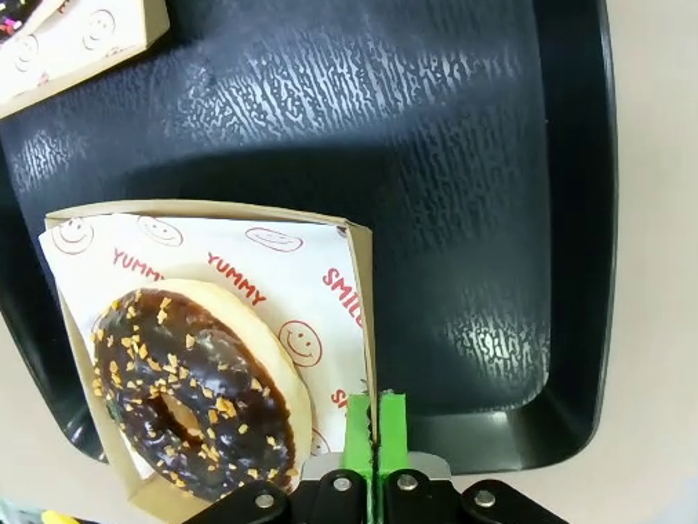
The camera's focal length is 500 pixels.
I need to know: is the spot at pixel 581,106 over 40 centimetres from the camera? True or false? false
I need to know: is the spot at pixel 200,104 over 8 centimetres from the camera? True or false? true
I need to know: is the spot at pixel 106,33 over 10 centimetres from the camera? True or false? true
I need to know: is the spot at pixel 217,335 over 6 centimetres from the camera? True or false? true
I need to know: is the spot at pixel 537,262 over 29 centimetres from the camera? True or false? false
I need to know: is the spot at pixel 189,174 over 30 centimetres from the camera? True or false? false
